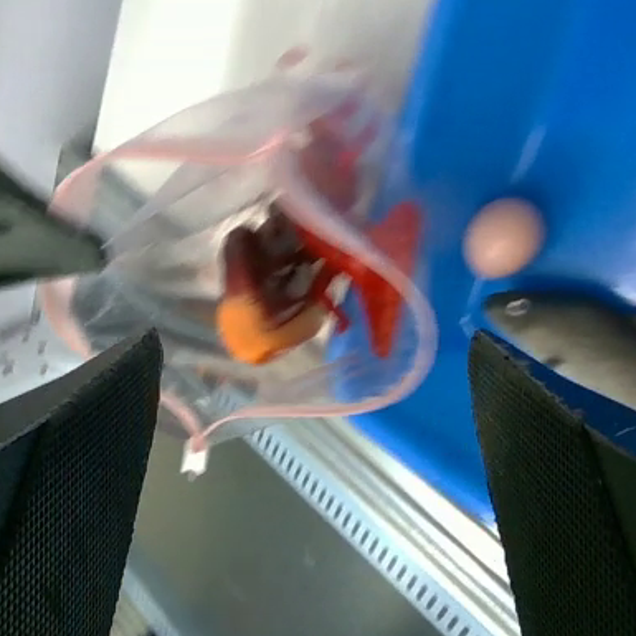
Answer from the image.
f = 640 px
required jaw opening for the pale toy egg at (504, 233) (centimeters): 6.0
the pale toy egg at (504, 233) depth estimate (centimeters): 42.3
